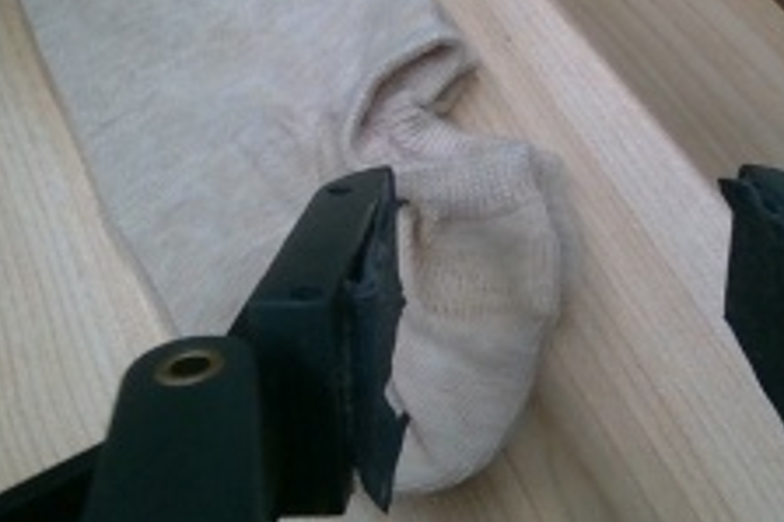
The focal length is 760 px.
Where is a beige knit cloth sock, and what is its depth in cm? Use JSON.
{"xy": [257, 57], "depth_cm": 18.2}
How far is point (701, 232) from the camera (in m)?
0.16
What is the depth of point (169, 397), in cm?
6.2
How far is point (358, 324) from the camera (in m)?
0.08
